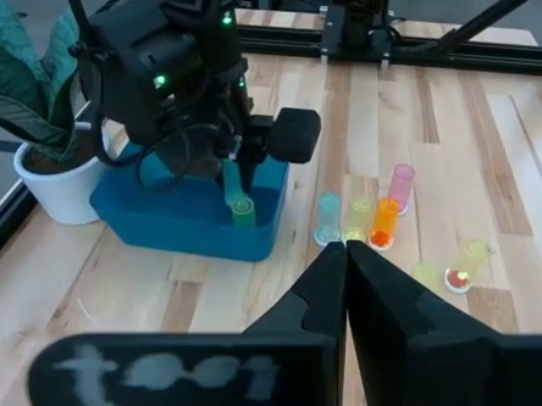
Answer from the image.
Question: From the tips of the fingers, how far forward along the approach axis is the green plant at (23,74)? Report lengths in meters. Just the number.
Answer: 0.265

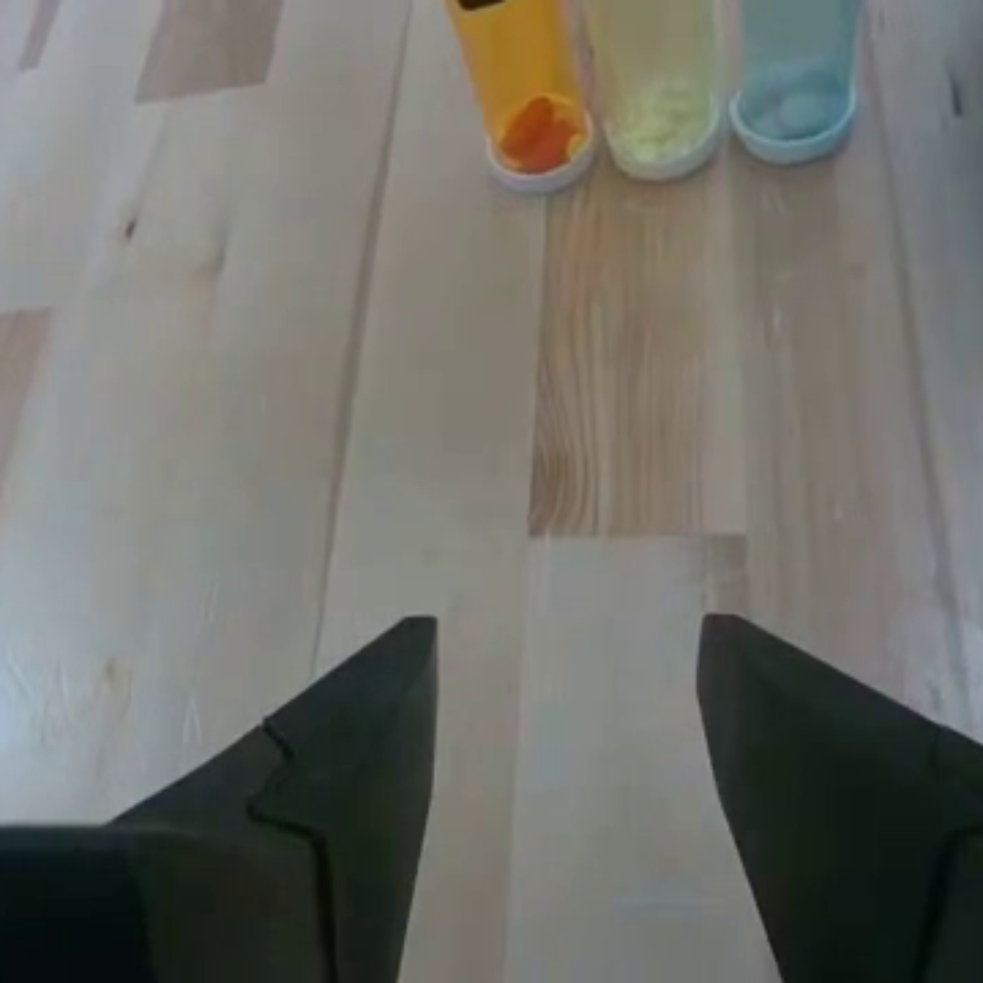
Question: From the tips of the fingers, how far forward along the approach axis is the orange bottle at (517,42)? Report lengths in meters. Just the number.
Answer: 0.111

